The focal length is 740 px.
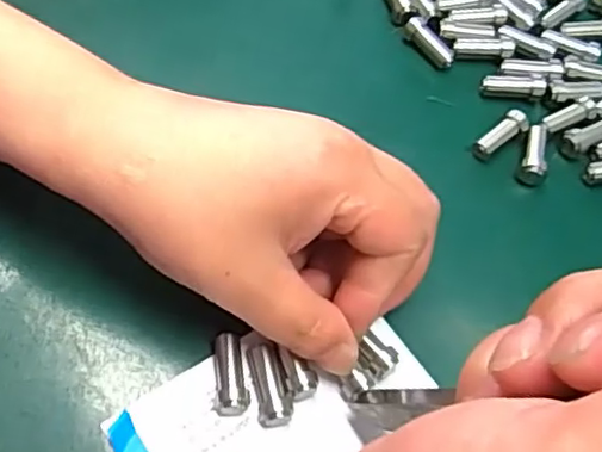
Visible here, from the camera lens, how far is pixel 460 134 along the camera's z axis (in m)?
0.325

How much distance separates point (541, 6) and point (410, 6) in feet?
0.211

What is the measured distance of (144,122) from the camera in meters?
0.217

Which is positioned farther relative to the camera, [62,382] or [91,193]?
[62,382]

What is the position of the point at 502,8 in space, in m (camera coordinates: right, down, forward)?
(0.094, -0.102, 0.351)

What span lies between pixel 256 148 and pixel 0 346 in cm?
11.4

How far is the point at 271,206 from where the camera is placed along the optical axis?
219 mm

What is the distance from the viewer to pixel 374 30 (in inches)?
13.80

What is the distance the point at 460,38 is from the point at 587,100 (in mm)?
62

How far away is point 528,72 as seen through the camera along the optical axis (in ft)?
1.106

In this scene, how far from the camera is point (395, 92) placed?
33.7 centimetres

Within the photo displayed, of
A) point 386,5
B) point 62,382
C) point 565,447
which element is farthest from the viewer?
point 386,5

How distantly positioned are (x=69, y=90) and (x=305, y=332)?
105 mm

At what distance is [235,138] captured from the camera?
219mm

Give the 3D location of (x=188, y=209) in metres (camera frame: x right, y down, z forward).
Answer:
(-0.033, -0.005, 0.213)

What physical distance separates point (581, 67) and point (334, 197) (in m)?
0.177

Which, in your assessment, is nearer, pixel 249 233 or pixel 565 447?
pixel 565 447

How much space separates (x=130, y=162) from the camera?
0.212m

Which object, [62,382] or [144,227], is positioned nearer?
[144,227]

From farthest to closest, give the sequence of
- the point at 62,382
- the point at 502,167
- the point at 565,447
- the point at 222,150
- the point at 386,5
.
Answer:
the point at 386,5
the point at 502,167
the point at 62,382
the point at 222,150
the point at 565,447

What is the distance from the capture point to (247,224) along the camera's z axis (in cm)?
21.7

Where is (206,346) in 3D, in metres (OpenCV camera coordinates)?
(-0.033, 0.042, 0.259)

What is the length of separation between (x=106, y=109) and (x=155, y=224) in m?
0.038
